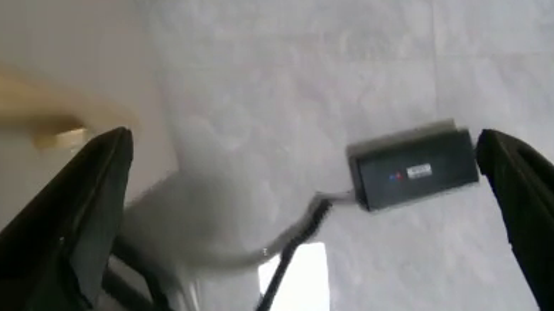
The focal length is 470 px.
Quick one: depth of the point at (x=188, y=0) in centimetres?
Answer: 72.8
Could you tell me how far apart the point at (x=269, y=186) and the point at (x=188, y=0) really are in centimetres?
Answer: 32.3
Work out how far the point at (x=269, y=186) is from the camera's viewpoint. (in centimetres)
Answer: 76.0
